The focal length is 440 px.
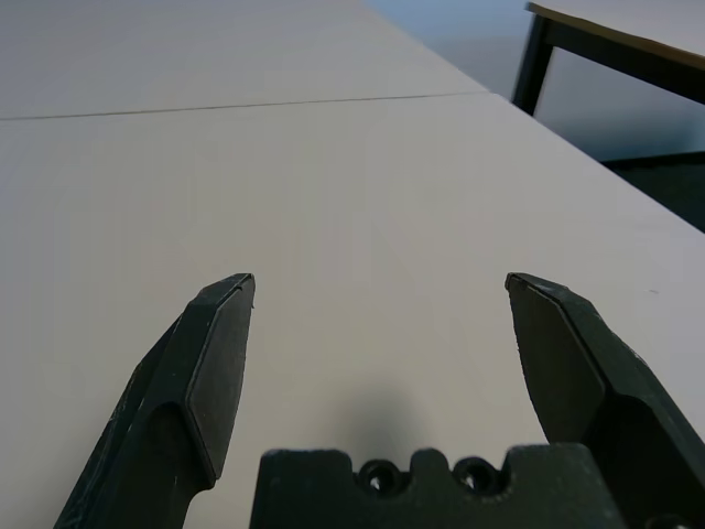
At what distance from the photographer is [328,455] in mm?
61

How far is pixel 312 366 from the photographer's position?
18.2 centimetres

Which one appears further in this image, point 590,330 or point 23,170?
point 23,170

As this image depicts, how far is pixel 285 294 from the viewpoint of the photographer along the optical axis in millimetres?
216

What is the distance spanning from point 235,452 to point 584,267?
0.205m

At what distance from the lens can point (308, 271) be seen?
230mm

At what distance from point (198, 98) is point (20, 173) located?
18.6 centimetres

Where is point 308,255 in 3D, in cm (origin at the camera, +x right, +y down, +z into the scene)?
(-2.1, -0.5, 24.1)

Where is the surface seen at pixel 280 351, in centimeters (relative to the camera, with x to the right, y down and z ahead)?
(-2.9, 3.8, 18.8)

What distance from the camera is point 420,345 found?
7.60 inches

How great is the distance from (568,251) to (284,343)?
0.174 metres

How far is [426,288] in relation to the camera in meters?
0.224

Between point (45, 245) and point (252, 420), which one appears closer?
point (252, 420)

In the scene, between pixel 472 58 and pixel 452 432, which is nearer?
pixel 452 432

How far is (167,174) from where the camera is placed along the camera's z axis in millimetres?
312

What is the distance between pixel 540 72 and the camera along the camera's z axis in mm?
1151

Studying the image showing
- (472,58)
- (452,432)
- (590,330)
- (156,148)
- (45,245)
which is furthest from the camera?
(472,58)

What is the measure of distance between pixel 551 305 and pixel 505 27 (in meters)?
1.698

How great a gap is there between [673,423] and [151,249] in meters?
0.239

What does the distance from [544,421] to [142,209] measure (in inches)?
10.13

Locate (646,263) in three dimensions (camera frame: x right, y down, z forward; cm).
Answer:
(17.0, 0.0, 24.4)

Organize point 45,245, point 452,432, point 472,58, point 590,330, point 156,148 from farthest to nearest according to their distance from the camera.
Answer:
1. point 472,58
2. point 156,148
3. point 45,245
4. point 452,432
5. point 590,330

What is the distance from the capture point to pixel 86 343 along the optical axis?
0.618ft
